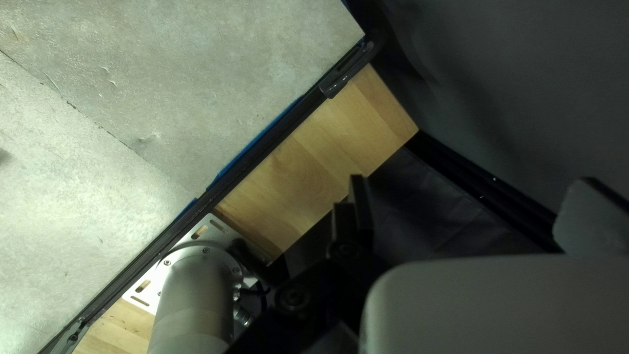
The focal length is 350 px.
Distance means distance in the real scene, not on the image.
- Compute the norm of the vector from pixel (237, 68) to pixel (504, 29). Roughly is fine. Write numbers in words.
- Twenty-nine centimetres
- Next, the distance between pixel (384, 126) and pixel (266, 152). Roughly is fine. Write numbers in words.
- Seventeen centimetres
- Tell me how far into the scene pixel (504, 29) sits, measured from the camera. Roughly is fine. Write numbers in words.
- Thirty-four centimetres
